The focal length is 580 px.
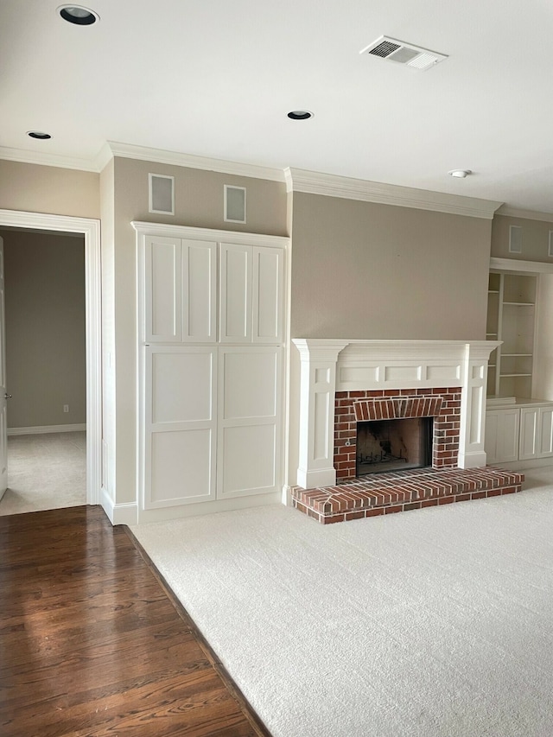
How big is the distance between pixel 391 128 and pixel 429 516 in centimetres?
285

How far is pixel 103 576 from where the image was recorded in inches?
131

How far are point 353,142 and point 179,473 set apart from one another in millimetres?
2657

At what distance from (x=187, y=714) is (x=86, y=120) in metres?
3.22

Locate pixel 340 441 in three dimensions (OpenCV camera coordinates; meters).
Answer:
(0.54, 0.61, 4.86)

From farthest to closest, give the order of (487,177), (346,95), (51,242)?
(51,242), (487,177), (346,95)

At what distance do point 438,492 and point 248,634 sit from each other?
251 cm

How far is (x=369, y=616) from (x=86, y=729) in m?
1.43

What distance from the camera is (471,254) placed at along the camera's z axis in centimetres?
540

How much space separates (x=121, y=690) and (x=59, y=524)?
215cm

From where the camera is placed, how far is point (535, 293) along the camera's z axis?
6449 millimetres

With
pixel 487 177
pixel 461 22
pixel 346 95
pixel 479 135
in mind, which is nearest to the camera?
pixel 461 22

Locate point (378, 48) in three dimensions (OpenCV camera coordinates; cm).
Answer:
(45, -141, 254)

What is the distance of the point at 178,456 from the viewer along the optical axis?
4328mm

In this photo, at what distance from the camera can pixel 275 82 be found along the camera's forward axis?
291cm

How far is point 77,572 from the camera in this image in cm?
340

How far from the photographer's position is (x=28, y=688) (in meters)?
2.31

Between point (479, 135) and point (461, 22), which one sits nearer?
point (461, 22)

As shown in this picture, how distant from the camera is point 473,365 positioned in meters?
5.37

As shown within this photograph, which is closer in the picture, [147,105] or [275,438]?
[147,105]

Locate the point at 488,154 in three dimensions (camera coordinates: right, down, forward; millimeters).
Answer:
(1491, -1506, 4043)

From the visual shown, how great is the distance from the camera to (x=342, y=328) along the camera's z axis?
15.9ft

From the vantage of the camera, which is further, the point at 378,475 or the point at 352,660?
the point at 378,475
